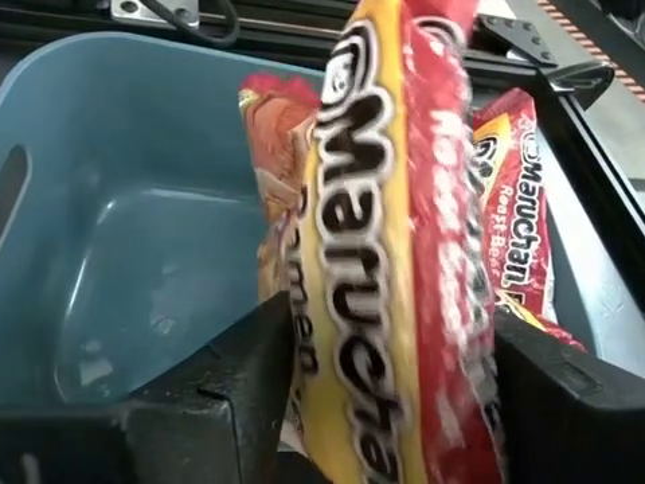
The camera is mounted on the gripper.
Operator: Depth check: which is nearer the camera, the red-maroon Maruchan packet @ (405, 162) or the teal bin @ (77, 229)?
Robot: the red-maroon Maruchan packet
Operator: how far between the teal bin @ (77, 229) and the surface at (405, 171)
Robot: 15.8 centimeters
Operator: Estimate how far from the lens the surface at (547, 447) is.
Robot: 6.7 centimeters
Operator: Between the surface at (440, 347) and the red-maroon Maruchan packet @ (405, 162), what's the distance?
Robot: 3.0 centimeters
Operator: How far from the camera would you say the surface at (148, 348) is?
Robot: 17.0 centimeters
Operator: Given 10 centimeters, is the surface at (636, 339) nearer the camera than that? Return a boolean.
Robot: false
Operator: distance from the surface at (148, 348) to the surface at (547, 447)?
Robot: 14.4 centimeters
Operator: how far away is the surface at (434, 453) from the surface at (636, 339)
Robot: 21.6 centimeters
